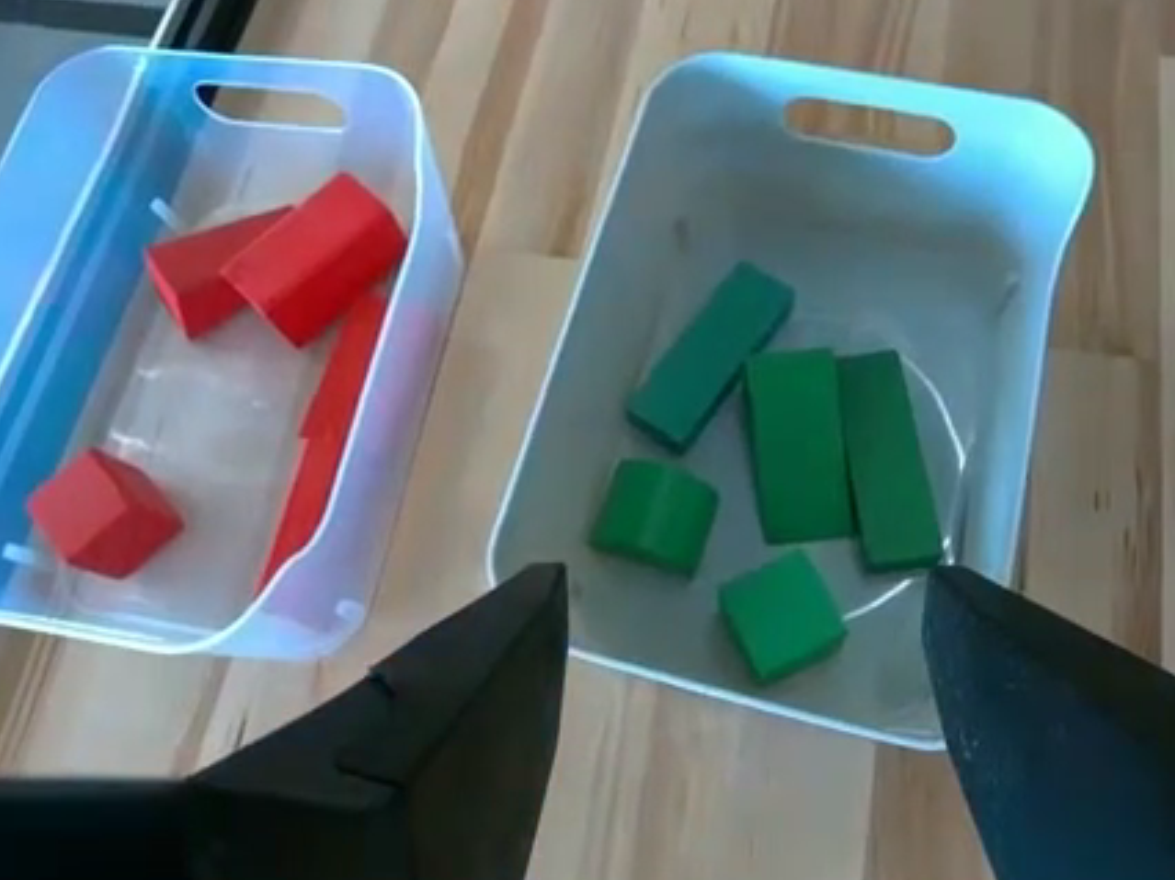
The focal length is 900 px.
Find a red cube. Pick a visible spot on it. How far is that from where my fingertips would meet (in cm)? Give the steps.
Where the fingertips would meet: pixel (762, 611), depth ≈ 11.0 cm
Red cube: pixel (106, 517), depth ≈ 29.7 cm
Ahead = object depth - fingertip depth = 29.7 - 11.0 = 18.7 cm
Right of the fingertips ≈ -20.2 cm
Down from the fingertips ≈ 0.2 cm
Straight-line distance = √(ahead² + right² + down²) = √(18.7² + (-20.2)² + 0.2²) = 27.5 cm
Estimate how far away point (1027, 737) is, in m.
0.083
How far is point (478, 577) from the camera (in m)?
0.317
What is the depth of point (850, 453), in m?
0.307
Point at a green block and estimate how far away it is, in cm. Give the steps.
Position in the image: (693, 376)
Edges: (649, 435), (768, 277)
Size in pixels = √((768 - 649)² + (435 - 277)²) = 198 px
Real size ≈ 7.4 cm
Distance = focal length × real size / size in pixels = 900 × 7.4 / 198 = 33.6 cm
